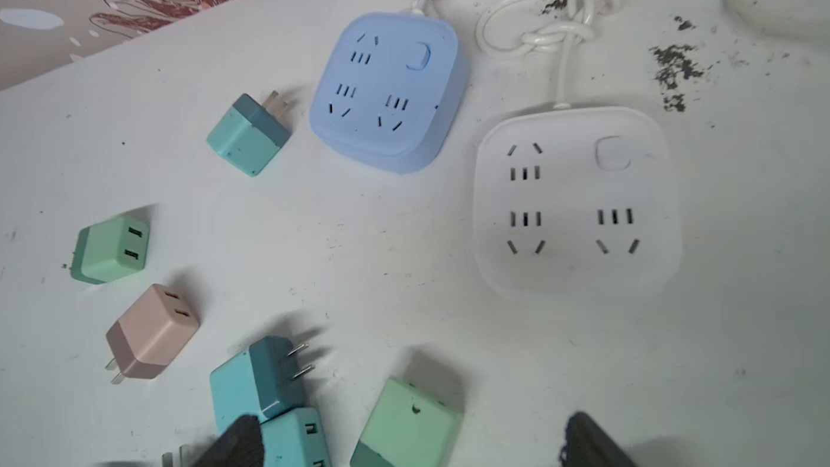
**Question:** Is the blue square socket near (387,93) left or right of the gripper, and by how much, in cm?
**Answer:** Probably 1.4 cm left.

**Question:** Guess how far the pink plug near (152,330) is from the lens. Measure in cm.
**Answer:** About 26.4 cm.

**Question:** up or down in the picture so the gripper points at the blue square socket near (387,93)
**Answer:** Should be up.

**Question:** Which way is the pink plug near (152,330) from the fingertips, left or right, and how far, in cm?
**Answer:** Just about 17.0 cm left.

**Question:** Which is closer to the manipulator's fingertips, the green plug near (410,434) or the white square socket near (576,200)?
**Answer:** Should be the green plug.

**Question:** After going 10 cm forward, am I still short of the blue square socket near (387,93)? Write 1 for yes and 0 for no.
**Answer:** 1

